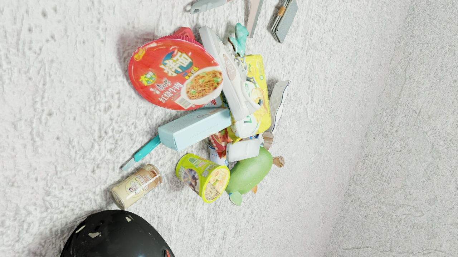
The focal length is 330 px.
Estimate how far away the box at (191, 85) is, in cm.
77.6
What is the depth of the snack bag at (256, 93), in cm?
92.1
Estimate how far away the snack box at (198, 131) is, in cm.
81.8
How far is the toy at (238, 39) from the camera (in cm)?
85.2
